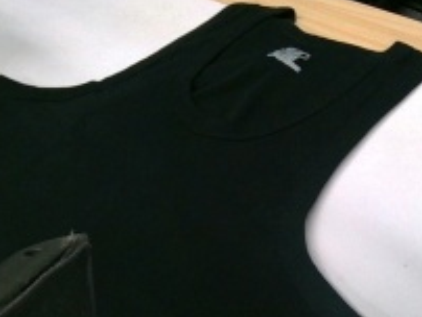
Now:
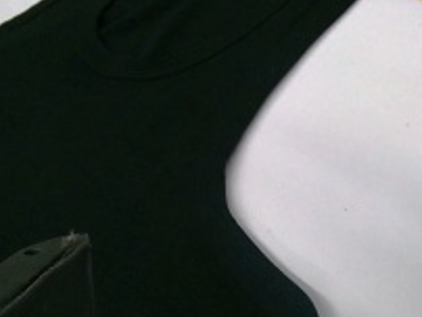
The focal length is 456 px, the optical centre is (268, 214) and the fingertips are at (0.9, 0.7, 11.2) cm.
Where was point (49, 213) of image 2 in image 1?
[153, 245]
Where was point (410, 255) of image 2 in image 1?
out of view
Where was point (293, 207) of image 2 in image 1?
[363, 260]
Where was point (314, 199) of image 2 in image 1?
[380, 254]
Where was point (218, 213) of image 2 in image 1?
[300, 259]
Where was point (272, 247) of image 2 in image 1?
[346, 291]
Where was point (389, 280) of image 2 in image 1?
out of view
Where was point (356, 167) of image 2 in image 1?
[414, 232]
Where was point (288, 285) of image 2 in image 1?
out of view
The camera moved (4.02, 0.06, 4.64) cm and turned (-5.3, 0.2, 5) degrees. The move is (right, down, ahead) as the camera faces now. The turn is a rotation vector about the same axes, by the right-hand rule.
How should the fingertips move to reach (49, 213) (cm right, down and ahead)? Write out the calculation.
Same point in image 1: (153, 245)
Lens distortion: small
Corrected for the turn = (153, 245) rotated by (5.3, -0.2, -5) degrees = (153, 213)
Disparity in x = 153 − 49 = 104 px
Pixels from centre = 153 − 268 = -115 px
Depth = (focal length × move right − pixels from centre × move ahead) ÷ disparity = (456 × 4.02 − (-115) × 4.64) ÷ 104 = (1833.12 − (-533.6)) ÷ 104 = 2366.72 ÷ 104 = 22.8 cm
Right of the camera = (x − centre x) × depth ÷ focal length = (49 − 268) × 22.8 ÷ 456 = -10.9 cm
Down from the camera = (y − centre y) × depth ÷ focal length = (213 − 214) × 22.8 ÷ 456 = -0.1 cm
From the fingertips = (right, down, depth) − fingertips = (-10.9, -0.1, 22.8) − (0.9, 0.7, 11.2) = (-11.8, -0.8, 11.6) cm
Between the fingers? no
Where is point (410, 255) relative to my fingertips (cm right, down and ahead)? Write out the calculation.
Same point in image 1: out of view, so can't triangulate
Depth ≈ 18.1 cm
Right of the camera = (x − centre x) × depth ÷ focal length = (410 − 268) × 18.1 ÷ 456 = 5.6 cm
Down from the camera = (y − centre y) × depth ÷ focal length = (255 − 214) × 18.1 ÷ 456 = 1.6 cm
From the fingertips = (right, down, depth) − fingertips = (5.6, 1.6, 18.1) − (0.9, 0.7, 11.2) = (4.7, 0.9, 6.9) cm
Between the fingers? no
